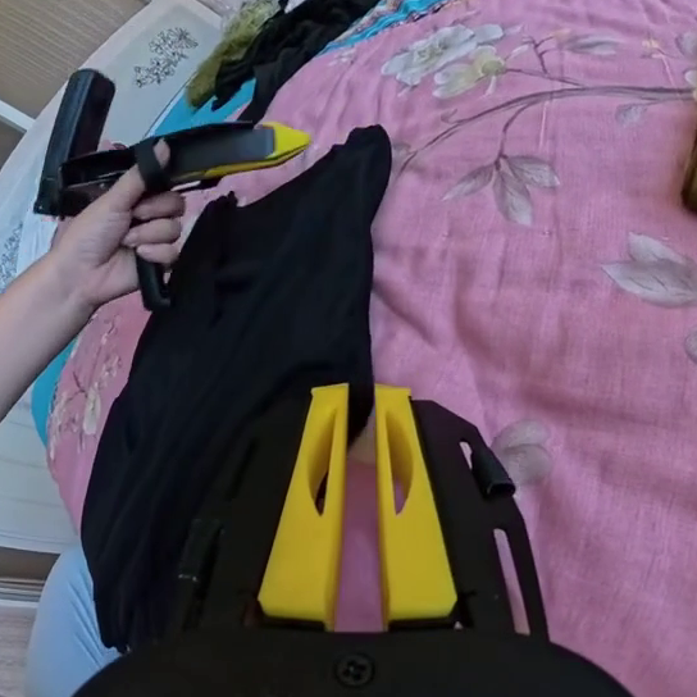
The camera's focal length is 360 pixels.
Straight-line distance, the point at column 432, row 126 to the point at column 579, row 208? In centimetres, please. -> About 11.6 cm.
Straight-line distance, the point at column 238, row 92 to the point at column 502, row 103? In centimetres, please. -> About 61.8 cm.
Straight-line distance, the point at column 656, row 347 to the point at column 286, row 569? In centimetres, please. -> About 13.0 cm.
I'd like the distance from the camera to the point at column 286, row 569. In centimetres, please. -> It's about 6.0 cm away.
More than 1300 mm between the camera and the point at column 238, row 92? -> No.
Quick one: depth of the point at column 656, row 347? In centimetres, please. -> About 9.5 cm.
